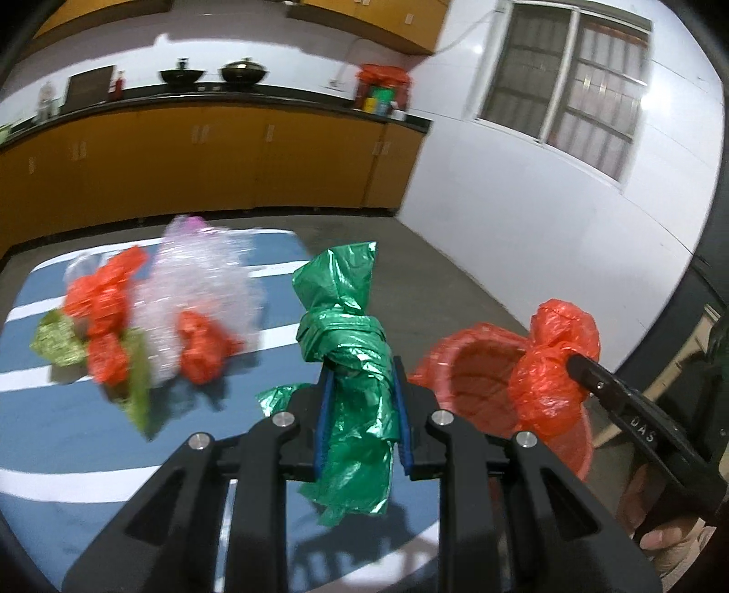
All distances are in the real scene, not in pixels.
pixel (343, 471) to pixel (505, 154) dist: 1.81 meters
pixel (505, 154) z-depth: 1.37 meters
pixel (343, 471) distance from viewpoint: 0.09 meters
pixel (137, 271) z distance from camera: 0.23 meters
